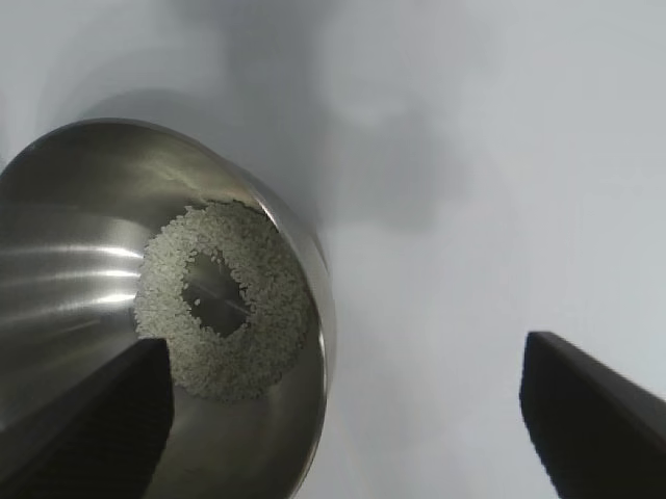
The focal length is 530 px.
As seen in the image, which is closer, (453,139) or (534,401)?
(534,401)

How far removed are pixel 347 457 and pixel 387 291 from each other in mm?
99

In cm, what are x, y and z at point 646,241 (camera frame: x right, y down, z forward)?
(15.0, 0.2, 26.0)

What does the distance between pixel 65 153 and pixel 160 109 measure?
0.105 m

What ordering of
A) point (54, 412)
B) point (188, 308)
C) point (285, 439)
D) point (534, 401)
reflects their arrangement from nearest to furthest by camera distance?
point (54, 412), point (534, 401), point (285, 439), point (188, 308)

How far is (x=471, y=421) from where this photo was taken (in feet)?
0.941

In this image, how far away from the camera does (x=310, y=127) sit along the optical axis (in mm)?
305

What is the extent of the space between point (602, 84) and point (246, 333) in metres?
0.230

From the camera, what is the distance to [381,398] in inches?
11.82

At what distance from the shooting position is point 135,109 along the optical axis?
1.101 ft

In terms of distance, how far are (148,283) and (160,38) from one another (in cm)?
14.9

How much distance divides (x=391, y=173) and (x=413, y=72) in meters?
0.055

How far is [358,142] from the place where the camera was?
0.297 meters

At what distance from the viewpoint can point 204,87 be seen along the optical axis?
1.056 ft

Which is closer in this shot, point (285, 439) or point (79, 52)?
point (285, 439)

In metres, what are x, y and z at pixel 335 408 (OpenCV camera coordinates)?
(0.000, 0.098, 0.308)

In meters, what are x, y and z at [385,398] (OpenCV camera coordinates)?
(0.027, 0.090, 0.299)

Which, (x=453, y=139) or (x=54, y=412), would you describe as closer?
(x=54, y=412)

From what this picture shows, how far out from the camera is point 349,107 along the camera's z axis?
0.298 m

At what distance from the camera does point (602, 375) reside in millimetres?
97

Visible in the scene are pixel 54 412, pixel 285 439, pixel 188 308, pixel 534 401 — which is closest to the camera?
pixel 54 412

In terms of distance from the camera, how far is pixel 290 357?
0.302m

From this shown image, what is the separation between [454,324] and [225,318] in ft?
0.433
